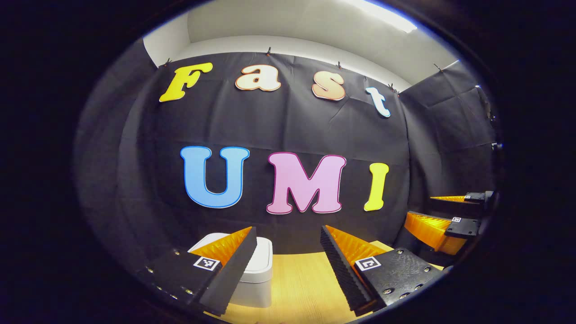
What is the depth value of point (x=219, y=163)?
About 22.5 in

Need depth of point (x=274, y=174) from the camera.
About 23.9 in

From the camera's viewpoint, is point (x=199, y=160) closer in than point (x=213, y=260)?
No

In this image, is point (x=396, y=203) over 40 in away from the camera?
No

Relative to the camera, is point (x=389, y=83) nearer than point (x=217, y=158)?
No

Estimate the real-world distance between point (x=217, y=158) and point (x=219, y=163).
About 1.0 in

